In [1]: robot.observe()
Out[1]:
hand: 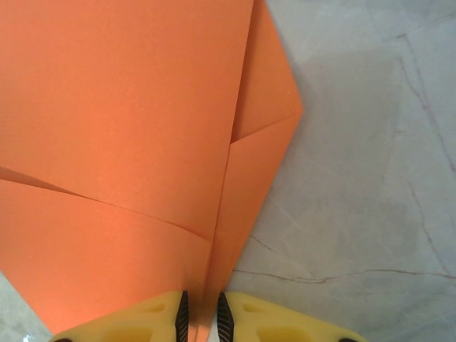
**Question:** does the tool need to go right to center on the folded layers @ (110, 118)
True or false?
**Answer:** False

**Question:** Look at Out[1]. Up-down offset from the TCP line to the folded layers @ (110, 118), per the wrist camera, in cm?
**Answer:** Up: 5.2 cm

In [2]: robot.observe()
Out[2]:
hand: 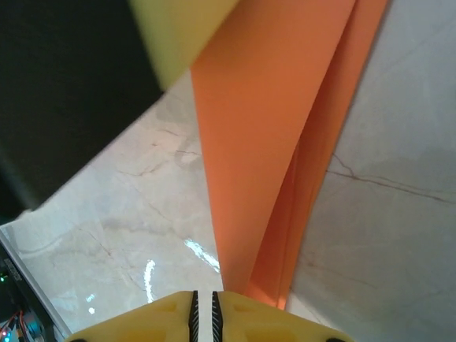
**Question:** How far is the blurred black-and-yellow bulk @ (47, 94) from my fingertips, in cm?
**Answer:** 7.1 cm

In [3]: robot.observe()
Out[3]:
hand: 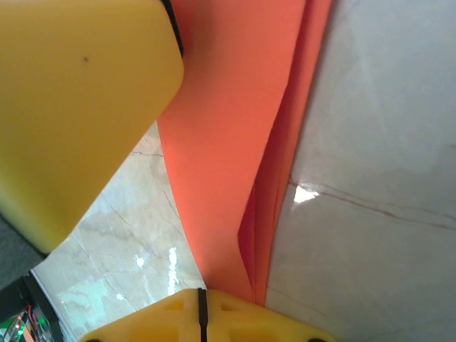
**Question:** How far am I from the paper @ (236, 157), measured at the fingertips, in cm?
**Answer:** 5.0 cm

